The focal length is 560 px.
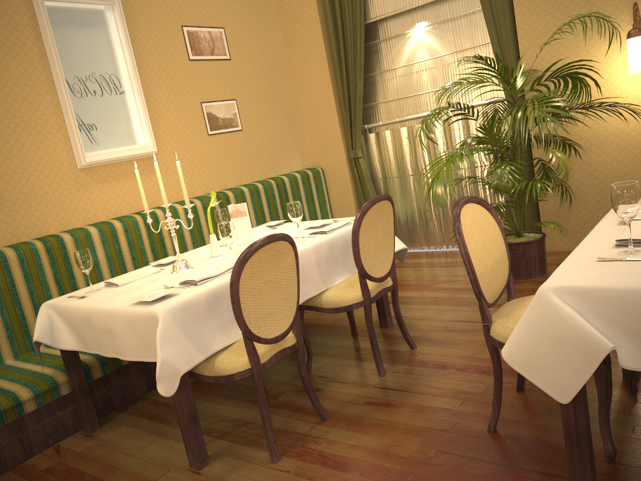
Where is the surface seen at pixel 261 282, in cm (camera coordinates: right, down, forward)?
(-25, 18, 234)

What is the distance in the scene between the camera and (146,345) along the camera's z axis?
2.39 m

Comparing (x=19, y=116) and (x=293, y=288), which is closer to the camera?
(x=293, y=288)

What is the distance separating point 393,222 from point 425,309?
3.32 ft

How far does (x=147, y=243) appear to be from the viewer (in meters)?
4.19

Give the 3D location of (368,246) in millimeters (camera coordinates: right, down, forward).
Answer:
(254, 32, 2946)

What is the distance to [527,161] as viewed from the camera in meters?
4.69

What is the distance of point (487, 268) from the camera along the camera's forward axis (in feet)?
7.36

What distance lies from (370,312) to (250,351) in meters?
0.88

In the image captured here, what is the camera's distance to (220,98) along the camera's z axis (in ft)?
16.6

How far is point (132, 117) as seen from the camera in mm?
4421

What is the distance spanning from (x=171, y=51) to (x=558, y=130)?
10.6ft

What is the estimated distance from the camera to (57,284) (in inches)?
143

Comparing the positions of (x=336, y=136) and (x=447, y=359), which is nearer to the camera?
(x=447, y=359)

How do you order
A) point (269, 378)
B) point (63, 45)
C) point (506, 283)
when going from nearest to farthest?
1. point (506, 283)
2. point (269, 378)
3. point (63, 45)

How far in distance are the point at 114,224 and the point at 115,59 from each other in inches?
52.7

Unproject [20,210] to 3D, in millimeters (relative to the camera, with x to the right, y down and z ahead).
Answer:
(-1976, -200, 3655)

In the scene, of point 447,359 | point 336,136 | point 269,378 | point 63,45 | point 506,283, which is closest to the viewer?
point 506,283

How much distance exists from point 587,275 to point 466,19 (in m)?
3.85

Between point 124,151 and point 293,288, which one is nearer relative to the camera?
point 293,288

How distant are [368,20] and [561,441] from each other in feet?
14.2

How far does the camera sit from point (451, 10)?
494 centimetres

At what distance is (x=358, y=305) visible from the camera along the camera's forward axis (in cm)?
297
